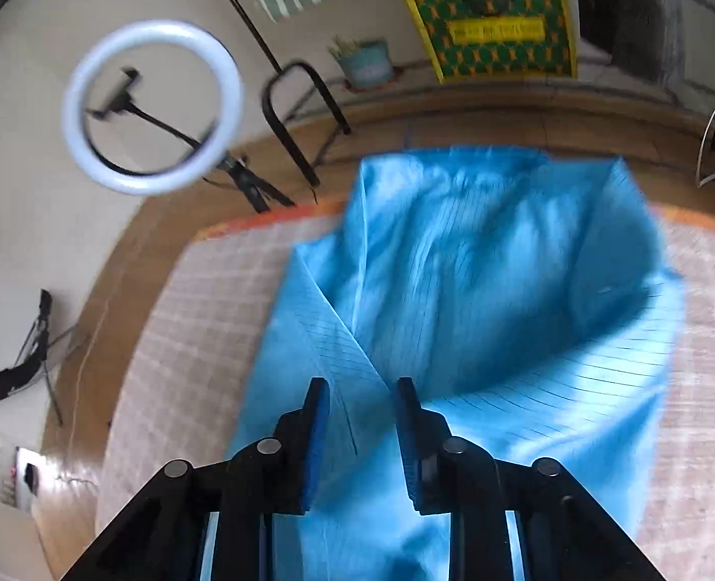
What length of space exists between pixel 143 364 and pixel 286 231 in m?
0.33

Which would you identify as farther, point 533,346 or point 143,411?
point 143,411

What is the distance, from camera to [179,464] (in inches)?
2.62

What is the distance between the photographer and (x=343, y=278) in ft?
0.88

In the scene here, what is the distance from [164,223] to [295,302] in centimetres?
169.1

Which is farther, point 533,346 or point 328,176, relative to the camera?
point 328,176

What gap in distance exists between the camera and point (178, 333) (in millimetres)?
403

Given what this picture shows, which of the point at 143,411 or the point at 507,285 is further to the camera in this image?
the point at 143,411

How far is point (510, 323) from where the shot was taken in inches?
7.34

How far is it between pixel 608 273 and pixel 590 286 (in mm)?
16

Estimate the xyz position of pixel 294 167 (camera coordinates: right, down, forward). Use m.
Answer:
(-0.245, -0.482, 1.147)

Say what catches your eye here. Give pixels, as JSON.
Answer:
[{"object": "checked blanket", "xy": [712, 401]}]

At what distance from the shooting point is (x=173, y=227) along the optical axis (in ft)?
4.68

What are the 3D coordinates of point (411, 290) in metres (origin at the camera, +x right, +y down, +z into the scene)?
(0.040, 0.000, 0.231)

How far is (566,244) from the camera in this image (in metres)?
0.19

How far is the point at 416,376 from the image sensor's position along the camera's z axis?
0.20 m

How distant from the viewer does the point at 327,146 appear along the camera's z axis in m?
1.08

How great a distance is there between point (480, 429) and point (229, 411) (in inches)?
9.56
